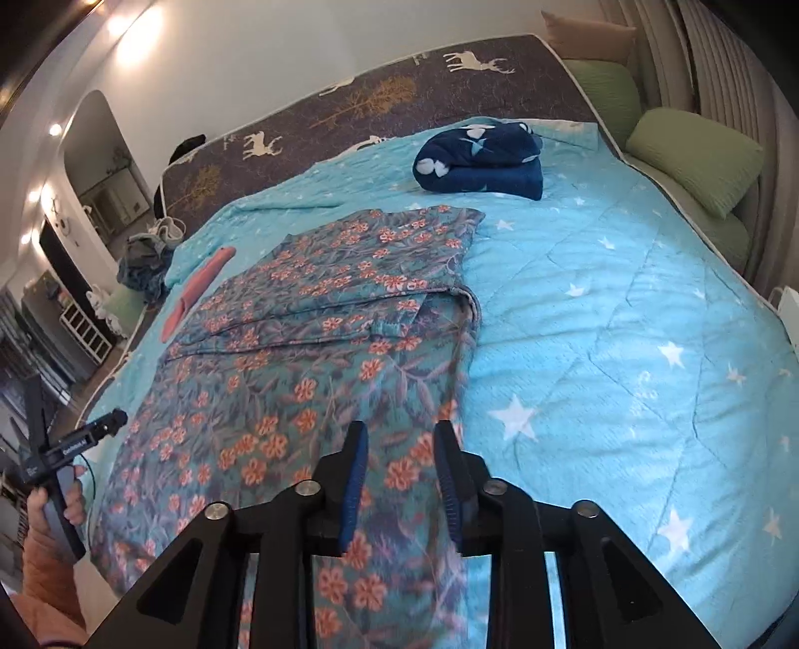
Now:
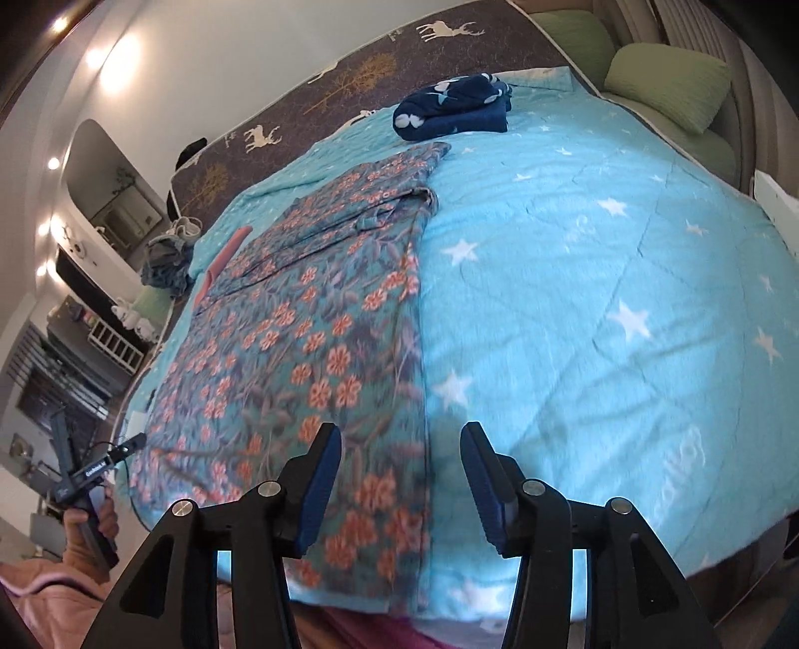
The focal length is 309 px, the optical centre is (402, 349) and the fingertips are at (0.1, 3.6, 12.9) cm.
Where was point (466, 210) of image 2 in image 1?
[521, 348]
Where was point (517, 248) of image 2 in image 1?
[582, 427]
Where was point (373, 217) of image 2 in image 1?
[395, 323]
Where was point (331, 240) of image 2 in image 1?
[335, 335]
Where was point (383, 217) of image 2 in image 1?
[406, 322]
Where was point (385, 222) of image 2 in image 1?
[409, 331]
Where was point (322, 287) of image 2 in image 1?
[324, 421]
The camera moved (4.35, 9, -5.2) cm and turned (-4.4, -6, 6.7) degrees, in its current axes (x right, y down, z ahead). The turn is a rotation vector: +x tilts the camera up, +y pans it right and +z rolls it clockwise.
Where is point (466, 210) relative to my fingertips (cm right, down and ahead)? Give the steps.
Same point in image 1: (521, 348)
Lens distortion: too large to triangulate
Depth by eye ≈ 25.3 cm
Right of the camera ≈ 5.7 cm
Down from the camera ≈ -12.4 cm
Offset = (right, down, depth) - fingertips = (5.7, -12.4, 25.3) - (0.1, 3.6, 12.9) = (5.6, -16.0, 12.4) cm
Is that point where the fingertips would close? no
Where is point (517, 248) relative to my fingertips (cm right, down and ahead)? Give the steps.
Same point in image 1: (582, 427)
Lens distortion: too large to triangulate
Depth by eye ≈ 19.8 cm
Right of the camera ≈ 8.1 cm
Down from the camera ≈ -7.1 cm
Offset = (right, down, depth) - fingertips = (8.1, -7.1, 19.8) - (0.1, 3.6, 12.9) = (8.0, -10.7, 6.9) cm
Is that point where the fingertips would close? no
